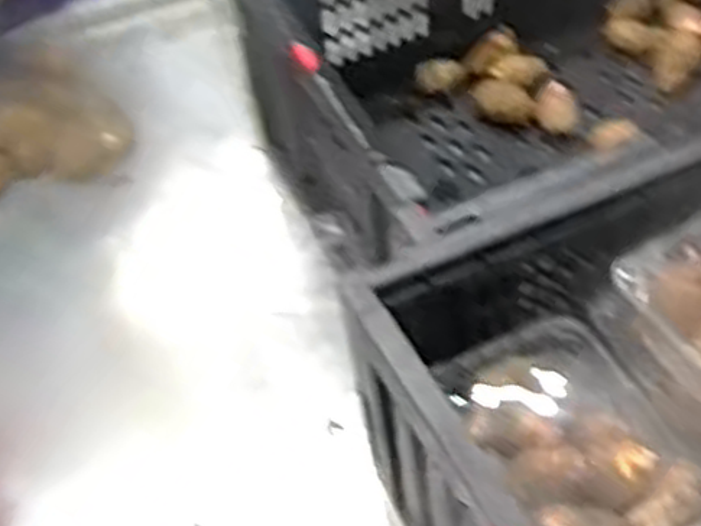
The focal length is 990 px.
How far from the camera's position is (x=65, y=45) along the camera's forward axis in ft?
3.517

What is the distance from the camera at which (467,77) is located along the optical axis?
94.3 cm

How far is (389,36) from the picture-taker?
929mm

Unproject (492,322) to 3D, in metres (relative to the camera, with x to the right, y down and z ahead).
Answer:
(0.089, 0.039, 0.623)

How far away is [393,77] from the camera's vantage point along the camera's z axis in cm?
95.2

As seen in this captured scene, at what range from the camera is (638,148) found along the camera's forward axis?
24.23 inches

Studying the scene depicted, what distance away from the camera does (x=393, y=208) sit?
590 millimetres

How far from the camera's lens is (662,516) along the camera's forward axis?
53.0cm

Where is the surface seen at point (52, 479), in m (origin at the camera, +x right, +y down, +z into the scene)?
(-0.228, 0.167, 0.754)

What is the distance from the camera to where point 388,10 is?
0.903 meters

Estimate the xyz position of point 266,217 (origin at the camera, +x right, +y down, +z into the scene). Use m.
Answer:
(-0.079, -0.042, 0.945)

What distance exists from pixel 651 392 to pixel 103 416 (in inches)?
16.69

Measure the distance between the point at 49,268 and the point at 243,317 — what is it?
0.179 metres

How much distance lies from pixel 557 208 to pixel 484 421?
13.2 centimetres

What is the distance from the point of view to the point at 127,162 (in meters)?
0.950
